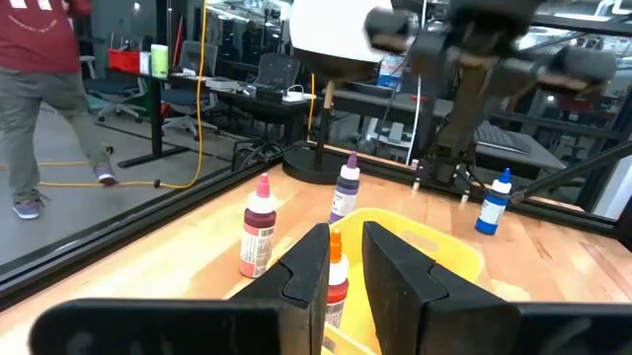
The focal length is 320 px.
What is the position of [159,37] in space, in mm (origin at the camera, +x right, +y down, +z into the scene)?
(-2040, -1836, 4052)

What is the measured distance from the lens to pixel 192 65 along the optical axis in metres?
2.832

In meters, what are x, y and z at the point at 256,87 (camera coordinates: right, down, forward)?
(-0.476, -0.715, 2.423)

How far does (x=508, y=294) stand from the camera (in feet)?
1.343

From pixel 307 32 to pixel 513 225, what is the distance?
54.7 centimetres

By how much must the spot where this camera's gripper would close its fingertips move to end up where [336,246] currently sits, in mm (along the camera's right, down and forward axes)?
(3, 29, 131)

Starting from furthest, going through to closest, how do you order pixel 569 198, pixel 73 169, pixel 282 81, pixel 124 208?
pixel 569 198, pixel 282 81, pixel 73 169, pixel 124 208

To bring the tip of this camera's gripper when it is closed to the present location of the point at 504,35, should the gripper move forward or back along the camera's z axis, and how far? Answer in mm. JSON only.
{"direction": "forward", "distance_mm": 133}

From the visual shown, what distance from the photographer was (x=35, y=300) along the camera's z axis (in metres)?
0.286

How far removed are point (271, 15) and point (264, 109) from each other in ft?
6.043

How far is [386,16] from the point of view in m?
0.261

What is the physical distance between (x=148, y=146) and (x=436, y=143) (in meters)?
3.305

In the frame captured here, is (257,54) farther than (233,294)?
Yes

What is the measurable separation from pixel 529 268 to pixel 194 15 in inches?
162.19

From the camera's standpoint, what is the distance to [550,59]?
23.6 centimetres

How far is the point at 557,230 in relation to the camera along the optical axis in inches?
25.19

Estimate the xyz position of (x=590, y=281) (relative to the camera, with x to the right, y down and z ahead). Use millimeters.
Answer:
(405, 150, 473)

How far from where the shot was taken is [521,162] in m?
0.979

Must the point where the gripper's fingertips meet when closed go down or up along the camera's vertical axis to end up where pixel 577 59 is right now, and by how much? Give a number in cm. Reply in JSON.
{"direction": "up", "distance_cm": 10.6}

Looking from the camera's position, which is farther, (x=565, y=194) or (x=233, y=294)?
(x=565, y=194)

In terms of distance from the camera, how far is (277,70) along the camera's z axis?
10.125 feet

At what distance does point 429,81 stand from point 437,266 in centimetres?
22.8

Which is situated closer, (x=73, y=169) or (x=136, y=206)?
(x=136, y=206)

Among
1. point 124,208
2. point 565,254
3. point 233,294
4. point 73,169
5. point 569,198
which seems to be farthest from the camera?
point 569,198

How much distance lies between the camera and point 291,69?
3.033 meters

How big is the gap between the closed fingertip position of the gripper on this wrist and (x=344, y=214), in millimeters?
390

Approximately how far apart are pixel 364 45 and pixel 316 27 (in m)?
0.095
